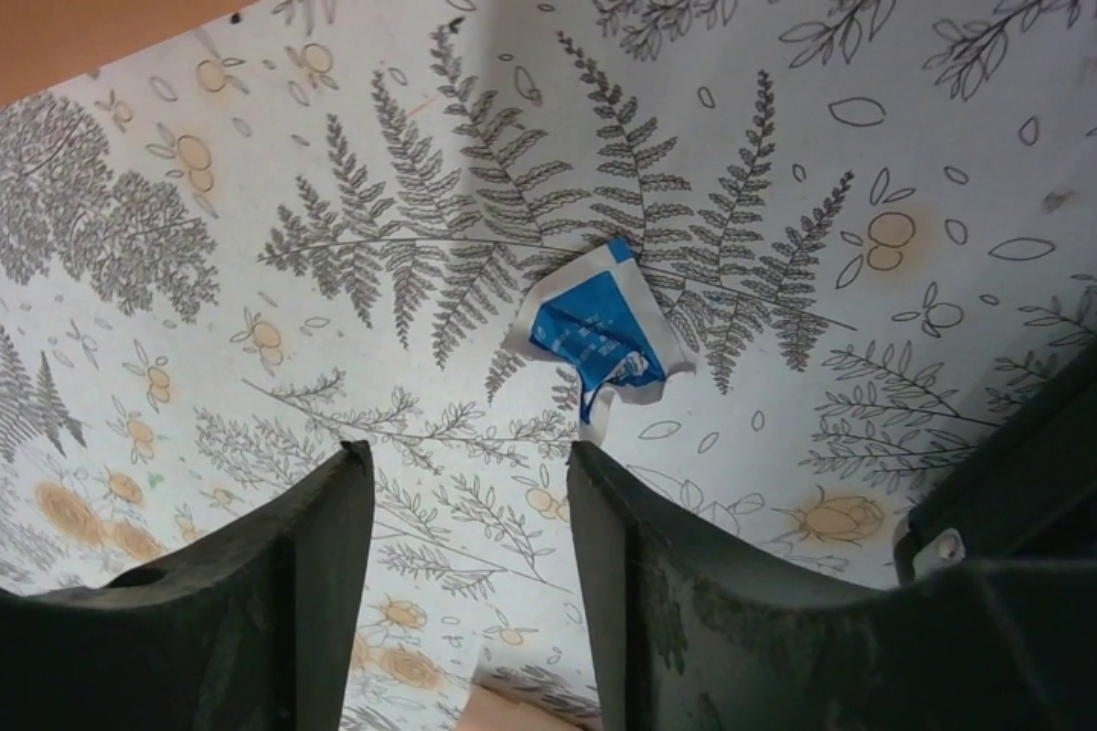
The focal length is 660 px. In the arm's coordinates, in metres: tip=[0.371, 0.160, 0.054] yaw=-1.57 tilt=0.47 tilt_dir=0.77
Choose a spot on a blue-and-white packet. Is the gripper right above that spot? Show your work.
Blue-and-white packet: at (590, 323)
Going straight down, the gripper lands at: (528, 353)
Offset right in the picture ≈ 0.018 m
Offset up in the picture ≈ 0.015 m
Picture right, in the arm's axes = (cos(yaw), sin(yaw)) = (cos(-1.57), sin(-1.57)) = (0.001, -1.000)
Picture up, in the arm's axes = (-sin(yaw), cos(yaw)) = (1.000, 0.001)
Move = offset right · picture right + offset up · picture up = 0.018 · (0.001, -1.000) + 0.015 · (1.000, 0.001) = (0.015, -0.018) m
Goal = tip + move = (0.371, 0.160) + (0.015, -0.018) = (0.386, 0.142) m
Distance to move = √(0.015² + (-0.018)²) = 0.023 m
Lined up (within 0.02 m)? 0.023 ≥ 0.02, so no
